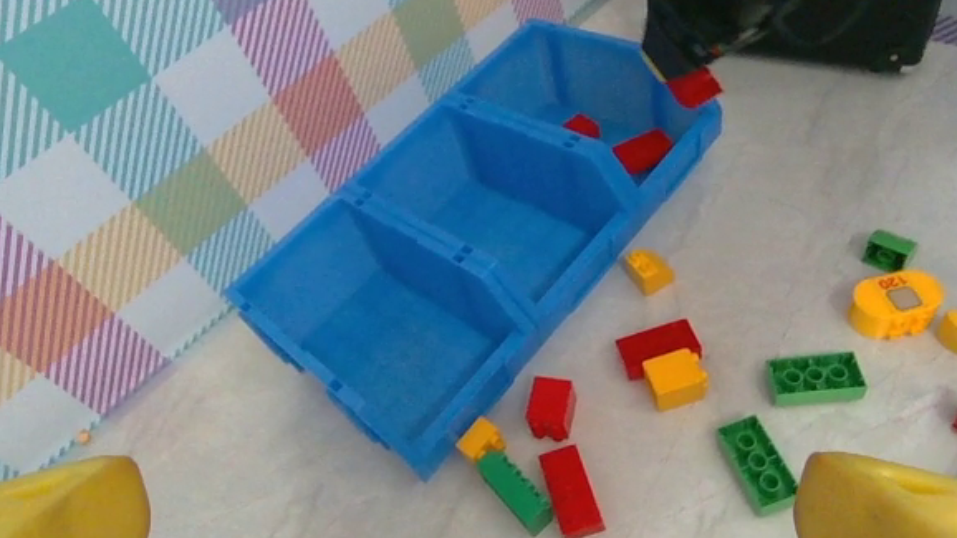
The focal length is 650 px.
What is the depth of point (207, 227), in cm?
69.9
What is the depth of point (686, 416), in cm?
51.9
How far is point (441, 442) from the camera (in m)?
0.516
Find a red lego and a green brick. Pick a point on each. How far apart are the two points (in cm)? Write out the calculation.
Red lego: at (567, 482), depth ≈ 49.2 cm
Green brick: at (765, 479), depth ≈ 46.0 cm
Gap in the image plane ≈ 13.7 cm
Depth gap = 49.2 - 46.0 = 3.2 cm
Total distance = √(gap in the image plane² + depth gap²) = √(13.7² + 3.2²) = 14.1 cm
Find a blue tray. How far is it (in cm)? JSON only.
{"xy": [424, 283], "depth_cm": 63.8}
